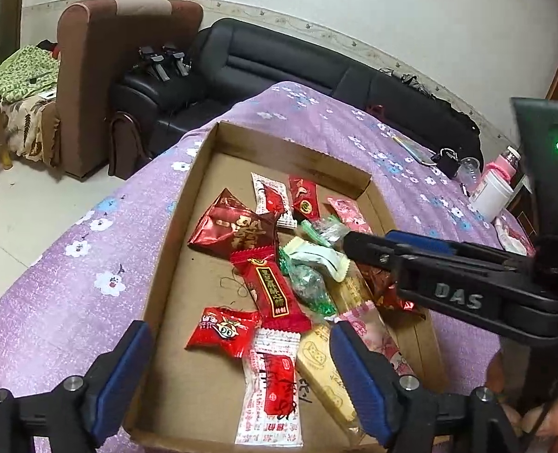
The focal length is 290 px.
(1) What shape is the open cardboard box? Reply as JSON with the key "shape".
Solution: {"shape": "rectangular"}
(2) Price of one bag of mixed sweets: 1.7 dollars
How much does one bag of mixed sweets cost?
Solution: 1.7 dollars
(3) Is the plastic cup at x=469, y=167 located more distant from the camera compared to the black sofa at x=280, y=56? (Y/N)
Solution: N.
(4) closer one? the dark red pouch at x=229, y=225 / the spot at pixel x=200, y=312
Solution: spot at pixel x=200, y=312
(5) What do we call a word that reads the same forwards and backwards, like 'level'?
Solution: A word that reads the same in both directions is called a palindrome.
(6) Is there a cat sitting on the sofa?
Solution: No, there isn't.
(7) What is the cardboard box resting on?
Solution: It is resting on a purple cloth with a floral pattern.
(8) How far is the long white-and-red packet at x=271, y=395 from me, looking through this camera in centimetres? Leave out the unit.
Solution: 12.9
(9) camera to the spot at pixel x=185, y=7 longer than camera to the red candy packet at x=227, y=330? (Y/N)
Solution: Y.
